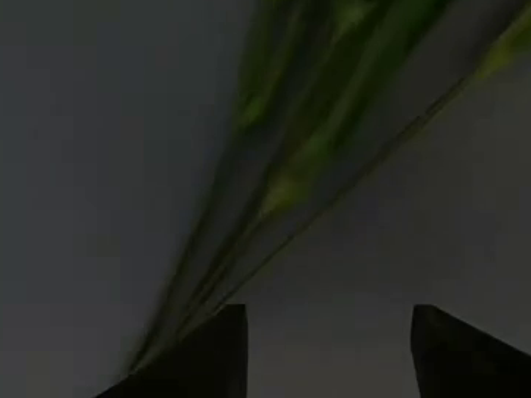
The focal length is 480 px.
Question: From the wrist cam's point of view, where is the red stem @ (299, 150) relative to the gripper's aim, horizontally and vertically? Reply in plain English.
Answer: 0.8 centimeters left and 3.7 centimeters up in the tool frame.

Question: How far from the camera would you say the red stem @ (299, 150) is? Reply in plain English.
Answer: The depth is 10.9 centimeters.

